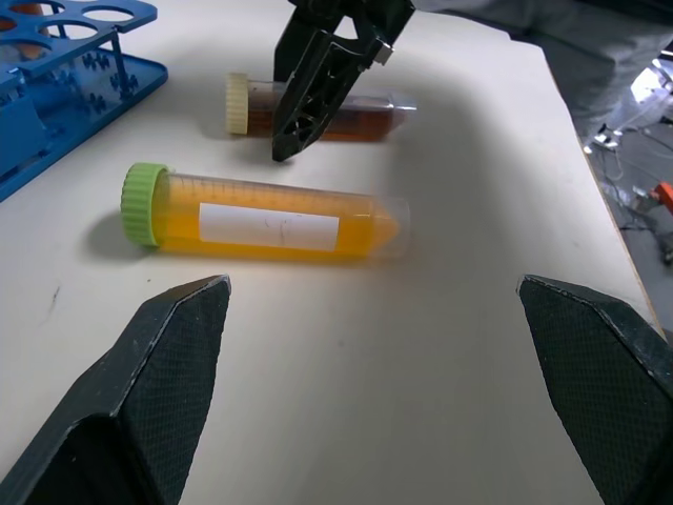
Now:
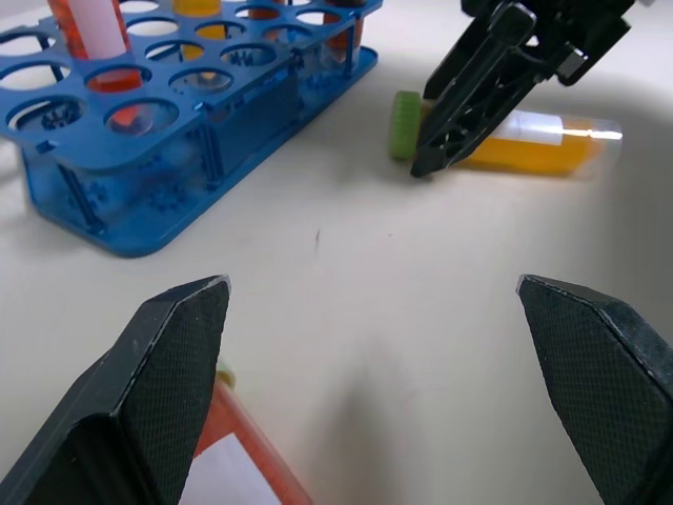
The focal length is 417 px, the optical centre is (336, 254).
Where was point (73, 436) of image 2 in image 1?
on the gripper
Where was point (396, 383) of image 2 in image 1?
hidden
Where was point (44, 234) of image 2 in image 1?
out of view
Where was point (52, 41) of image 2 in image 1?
out of view
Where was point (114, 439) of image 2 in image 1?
on the gripper
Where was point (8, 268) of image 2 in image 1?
out of view
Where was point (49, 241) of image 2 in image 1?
out of view
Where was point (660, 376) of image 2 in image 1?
on the gripper
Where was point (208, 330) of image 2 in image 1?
on the gripper
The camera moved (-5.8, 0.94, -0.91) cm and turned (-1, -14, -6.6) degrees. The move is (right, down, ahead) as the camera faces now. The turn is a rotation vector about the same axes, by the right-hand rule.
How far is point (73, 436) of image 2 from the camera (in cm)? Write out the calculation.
Same point in image 1: it moves with the camera, so can't triangulate
Depth ≈ 5.3 cm
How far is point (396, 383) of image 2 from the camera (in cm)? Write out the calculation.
Same point in image 1: hidden, so can't triangulate
Depth ≈ 13.9 cm
